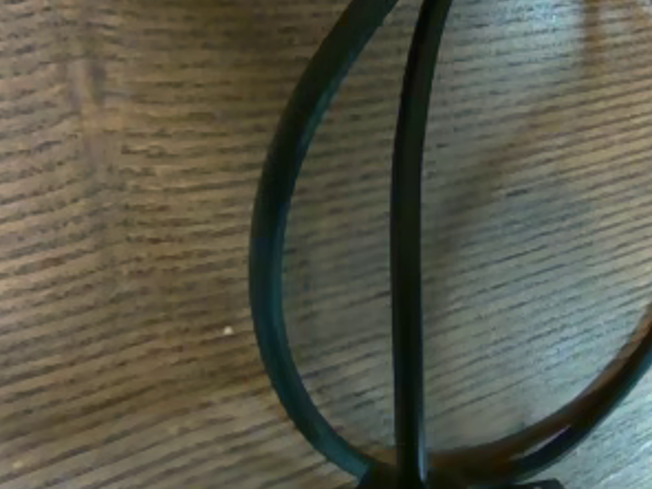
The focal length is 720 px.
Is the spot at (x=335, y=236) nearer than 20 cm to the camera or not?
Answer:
Yes
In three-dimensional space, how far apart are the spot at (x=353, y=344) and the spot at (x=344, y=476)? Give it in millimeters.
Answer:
Roughly 25 mm
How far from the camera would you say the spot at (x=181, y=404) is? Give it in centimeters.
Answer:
Roughly 10.6 cm
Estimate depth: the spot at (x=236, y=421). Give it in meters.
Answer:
Roughly 0.111 m
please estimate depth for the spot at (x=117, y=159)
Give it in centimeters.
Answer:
Roughly 9.3 cm
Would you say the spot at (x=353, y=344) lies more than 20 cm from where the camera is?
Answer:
No
